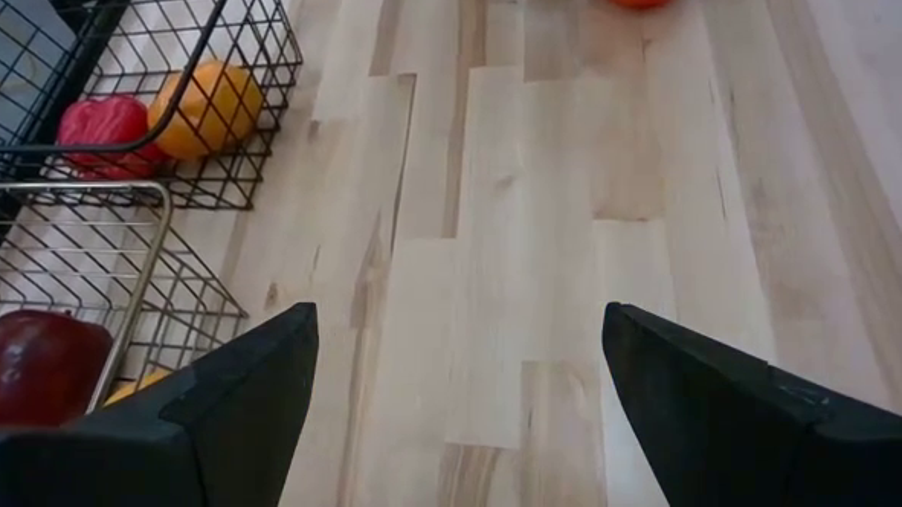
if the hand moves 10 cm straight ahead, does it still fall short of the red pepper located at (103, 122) Yes
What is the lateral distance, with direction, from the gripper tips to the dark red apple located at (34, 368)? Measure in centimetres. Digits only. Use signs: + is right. -23.6
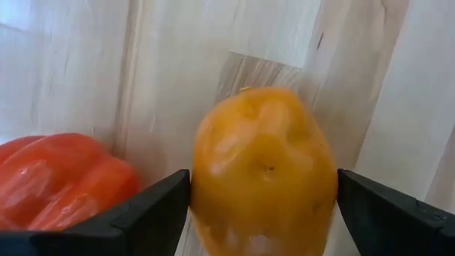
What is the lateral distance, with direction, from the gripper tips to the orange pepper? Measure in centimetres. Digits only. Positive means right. -0.2
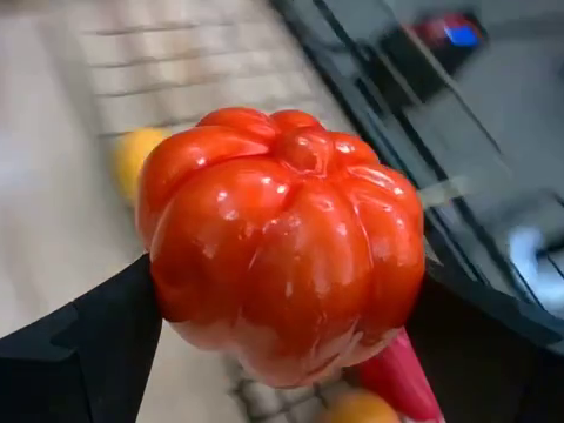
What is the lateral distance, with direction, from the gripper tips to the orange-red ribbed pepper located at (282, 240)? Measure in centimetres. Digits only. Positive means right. -0.5
